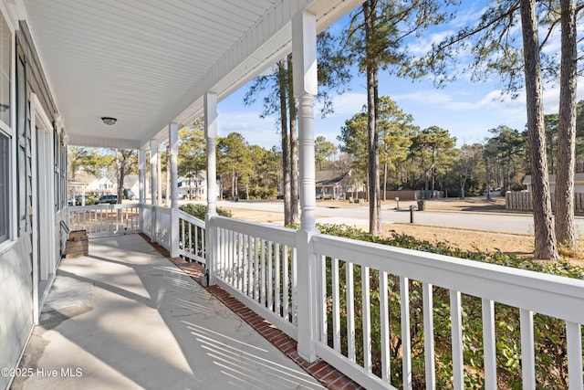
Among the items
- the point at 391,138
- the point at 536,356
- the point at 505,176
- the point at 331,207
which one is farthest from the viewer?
the point at 505,176

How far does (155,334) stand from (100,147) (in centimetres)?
767

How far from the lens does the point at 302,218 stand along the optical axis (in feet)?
7.04

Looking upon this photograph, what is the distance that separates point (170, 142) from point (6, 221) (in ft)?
11.8

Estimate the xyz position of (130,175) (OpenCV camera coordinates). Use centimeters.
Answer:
(-2588, -306, 4575)

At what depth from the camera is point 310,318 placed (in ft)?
6.76

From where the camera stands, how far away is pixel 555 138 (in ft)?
25.1

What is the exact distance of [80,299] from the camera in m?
3.23

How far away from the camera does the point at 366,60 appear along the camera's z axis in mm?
5703

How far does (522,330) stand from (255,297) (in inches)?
86.4

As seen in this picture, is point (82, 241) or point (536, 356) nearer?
point (536, 356)

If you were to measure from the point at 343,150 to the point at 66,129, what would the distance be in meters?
15.3

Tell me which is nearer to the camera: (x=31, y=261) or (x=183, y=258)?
(x=31, y=261)

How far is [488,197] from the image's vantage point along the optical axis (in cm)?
2553

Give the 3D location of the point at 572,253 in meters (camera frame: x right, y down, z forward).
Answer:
(4.89, 1.02, 4.99)

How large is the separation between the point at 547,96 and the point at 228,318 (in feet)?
20.5

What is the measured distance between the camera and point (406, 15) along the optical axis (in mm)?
5352

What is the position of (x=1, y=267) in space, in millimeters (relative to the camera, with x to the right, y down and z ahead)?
(-1694, 420, 1669)

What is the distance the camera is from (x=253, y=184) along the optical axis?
38375 mm

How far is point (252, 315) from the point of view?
9.21 ft

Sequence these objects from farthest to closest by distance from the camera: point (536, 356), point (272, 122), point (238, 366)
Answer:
point (272, 122)
point (238, 366)
point (536, 356)

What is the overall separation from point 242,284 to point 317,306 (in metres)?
1.30

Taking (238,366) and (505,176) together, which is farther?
(505,176)
